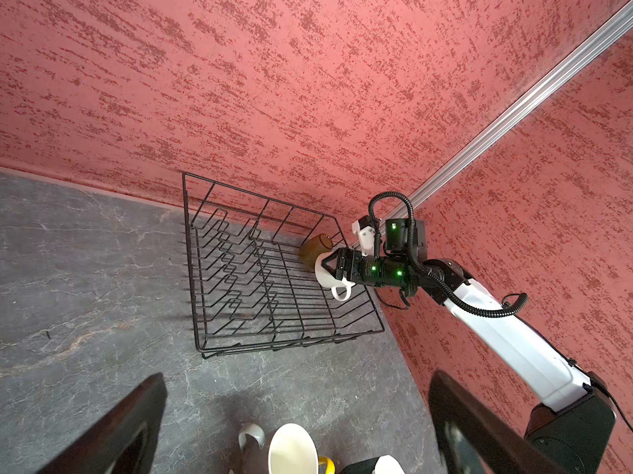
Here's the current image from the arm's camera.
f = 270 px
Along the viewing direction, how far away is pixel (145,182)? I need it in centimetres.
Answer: 53.8 centimetres
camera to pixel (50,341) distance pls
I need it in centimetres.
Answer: 33.1 centimetres
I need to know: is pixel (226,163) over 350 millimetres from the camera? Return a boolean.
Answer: True
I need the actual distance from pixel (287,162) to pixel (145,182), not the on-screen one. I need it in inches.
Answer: 12.3 inches
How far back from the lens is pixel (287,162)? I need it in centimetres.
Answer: 63.0 centimetres
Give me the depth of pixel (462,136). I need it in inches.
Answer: 31.4 inches
